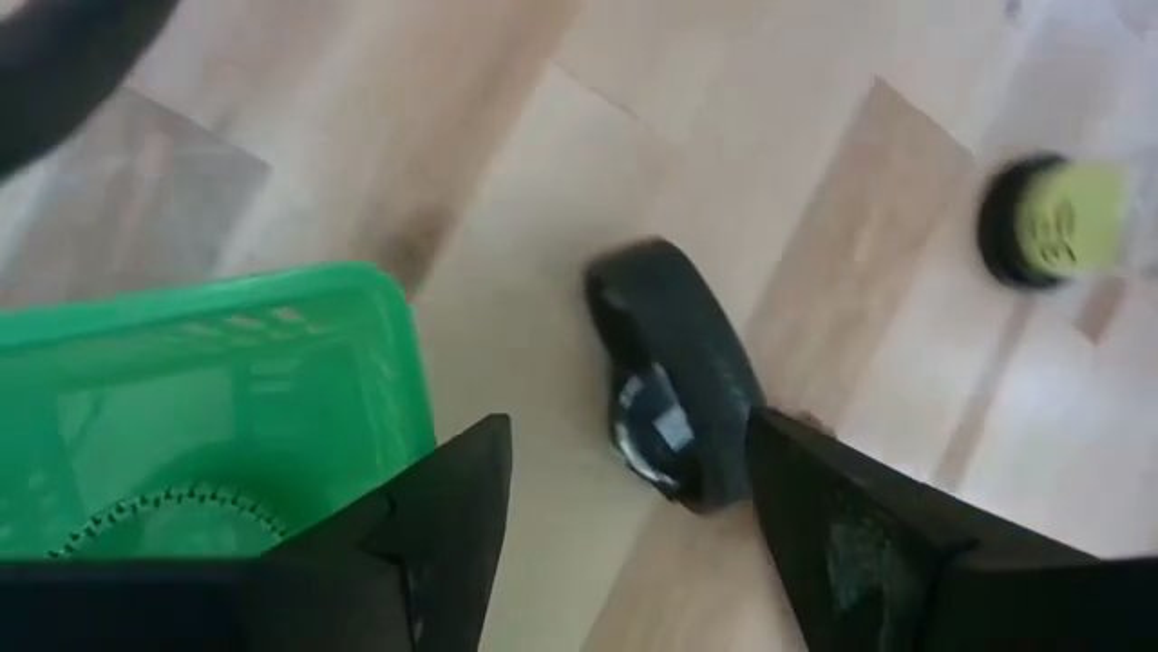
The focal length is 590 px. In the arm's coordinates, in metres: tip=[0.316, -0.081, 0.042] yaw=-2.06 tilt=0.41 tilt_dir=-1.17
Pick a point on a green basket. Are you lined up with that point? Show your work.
Green basket: pixel (214, 408)
Going straight down, the gripper lands at: (568, 395)
Gap right in the image: about -0.086 m
Gap up in the image: about 0.002 m
Image right, in the arm's axes = (cos(yaw), sin(yaw)) = (cos(-2.06), sin(-2.06)) = (-0.470, -0.883)
Image up, in the arm's axes = (-sin(yaw), cos(yaw)) = (0.883, -0.470)
Move = gap right * image right + gap up * image up = -0.086 * (-0.470, -0.883) + 0.002 * (0.883, -0.470) = (0.042, 0.075) m
Target = tip + move = (0.316, -0.081) + (0.042, 0.075) = (0.358, -0.006) m
Distance to move = sqrt(0.042^2 + 0.075^2) = 0.086 m
Lined up (within 0.02 m)? 0.086 >= 0.02, so no
